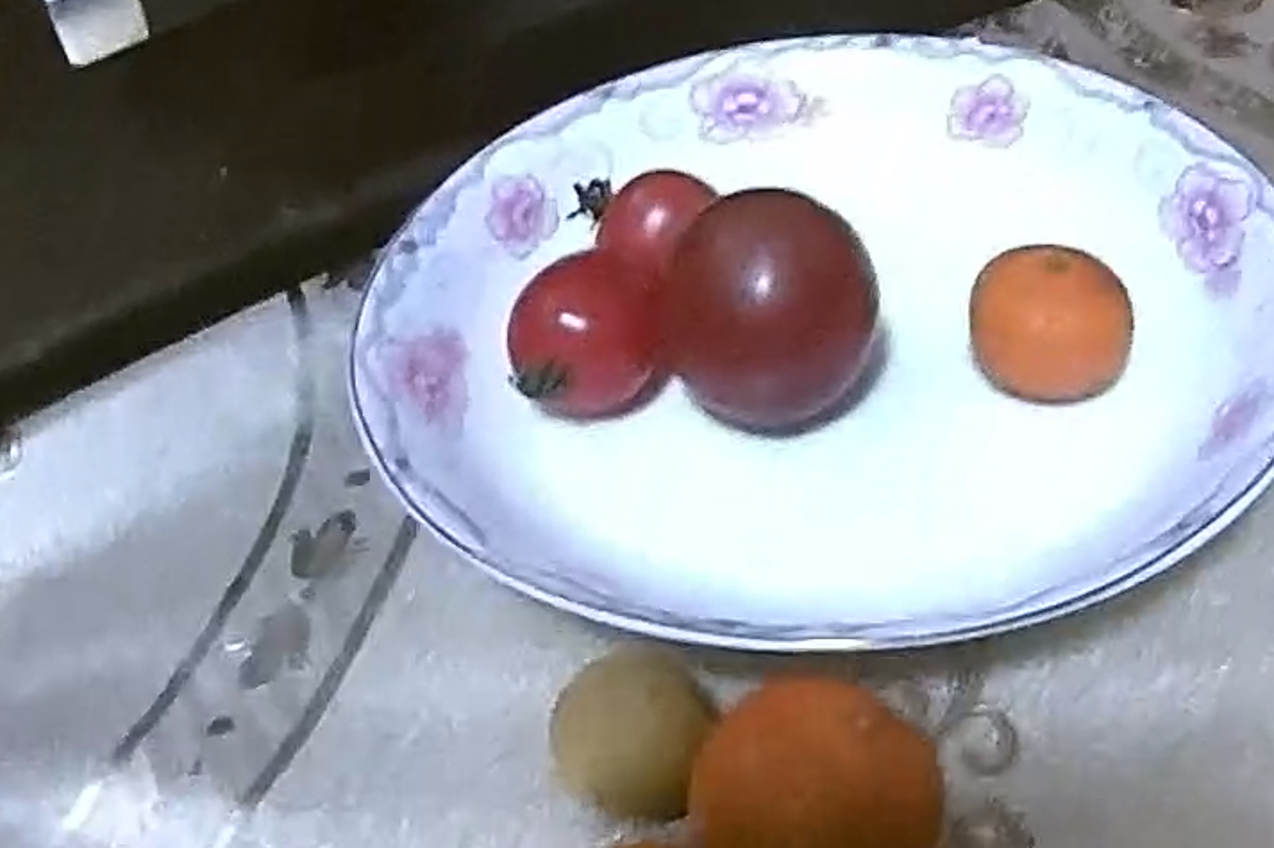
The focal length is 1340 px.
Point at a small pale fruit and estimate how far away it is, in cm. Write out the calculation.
Position in the image: (629, 729)
Edge pixels: (601, 812), (656, 646)
Span in pixels = sqrt((656 - 601)^2 + (812 - 646)^2) = 175 px
Physical span ≈ 2.6 cm
Depth = focal length * physical span / span in pixels = 1340 * 2.6 / 175 = 19.9 cm
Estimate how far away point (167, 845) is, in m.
0.21
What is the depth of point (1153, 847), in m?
0.19
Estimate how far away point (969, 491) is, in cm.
23.6
